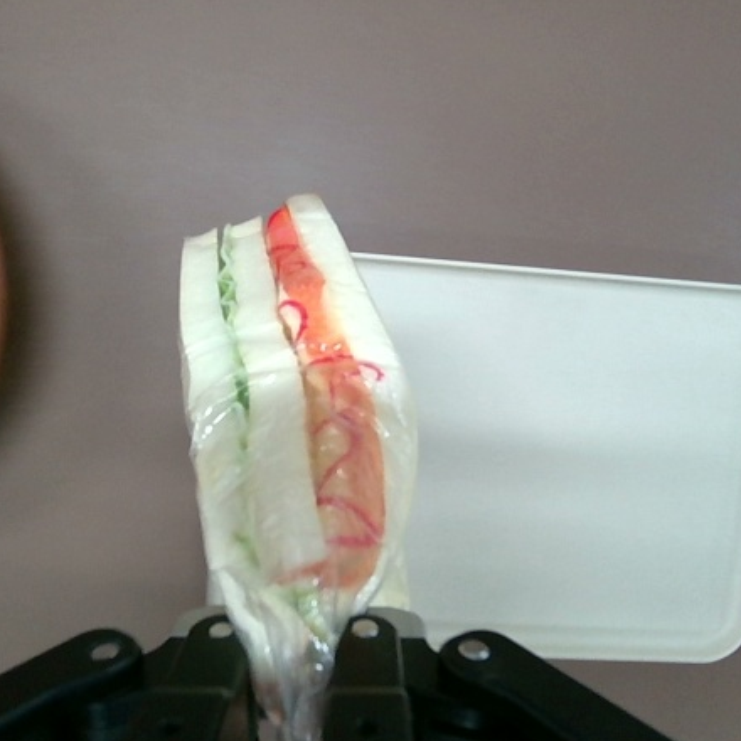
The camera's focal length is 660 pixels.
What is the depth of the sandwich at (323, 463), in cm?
13.8
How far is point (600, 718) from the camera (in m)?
0.092
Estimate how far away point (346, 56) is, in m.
0.406
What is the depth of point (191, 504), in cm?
43.2
